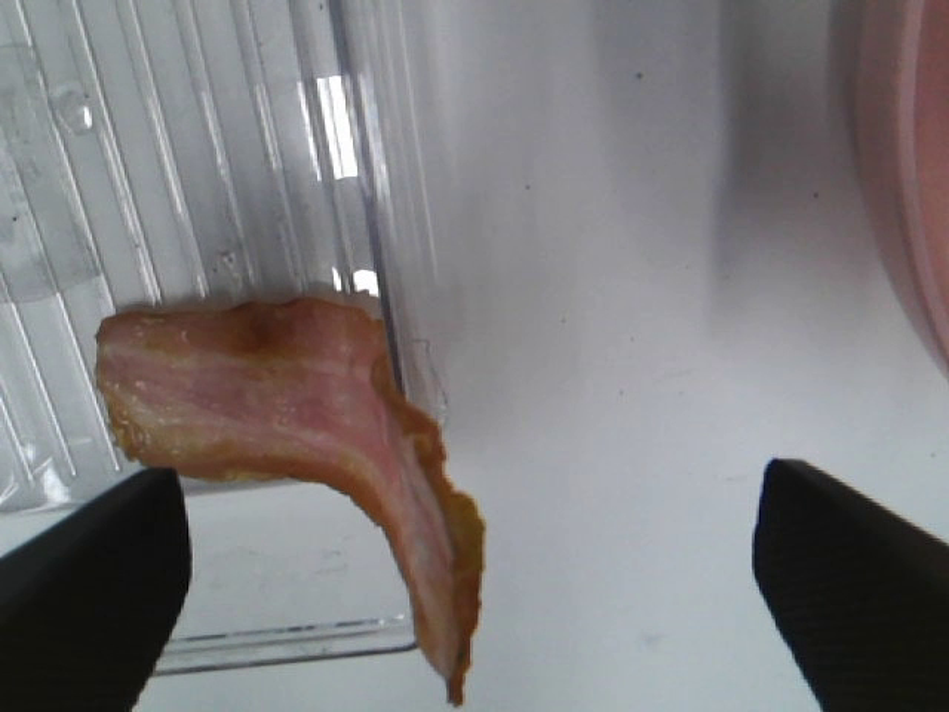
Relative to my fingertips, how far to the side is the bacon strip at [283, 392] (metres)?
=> 0.042m to the left
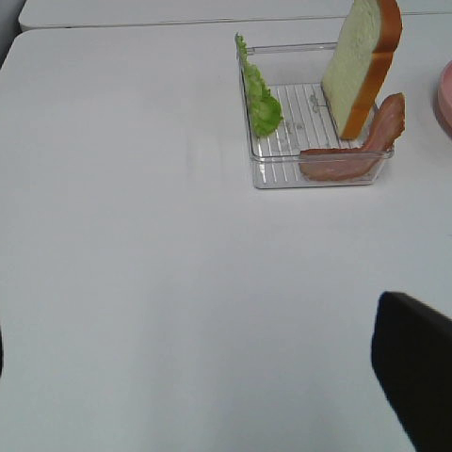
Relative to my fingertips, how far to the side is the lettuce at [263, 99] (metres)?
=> 0.091m to the right
